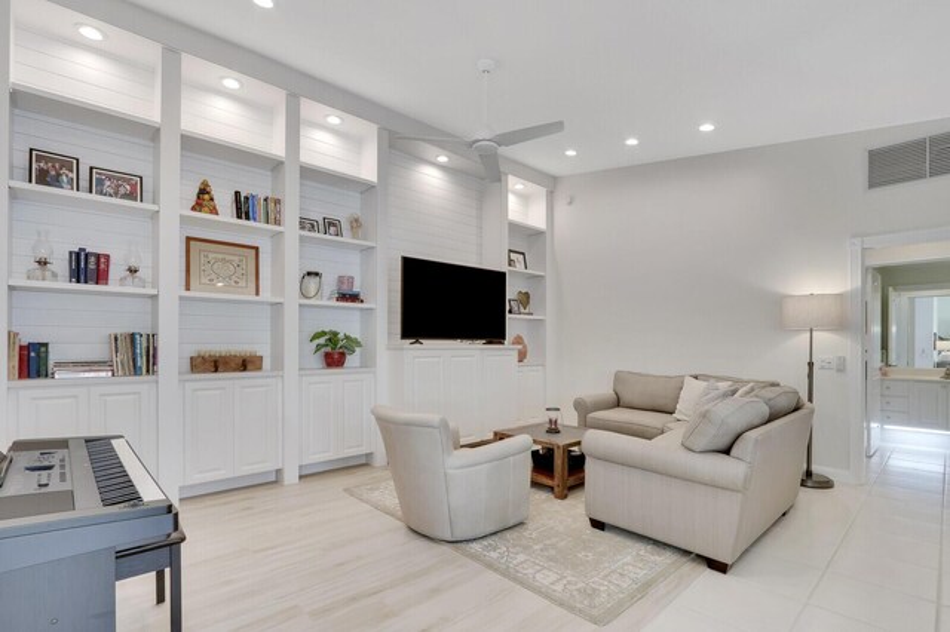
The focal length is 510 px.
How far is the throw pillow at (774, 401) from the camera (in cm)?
329.1
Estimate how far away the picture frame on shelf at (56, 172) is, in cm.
329.5
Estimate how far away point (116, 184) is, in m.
3.54
